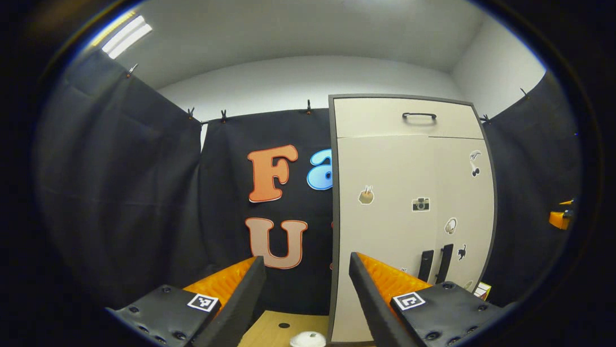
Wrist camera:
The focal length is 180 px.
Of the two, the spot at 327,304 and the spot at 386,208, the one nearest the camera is the spot at 386,208.
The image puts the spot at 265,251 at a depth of 80.4 centimeters.
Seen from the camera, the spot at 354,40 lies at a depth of 117.9 centimeters.
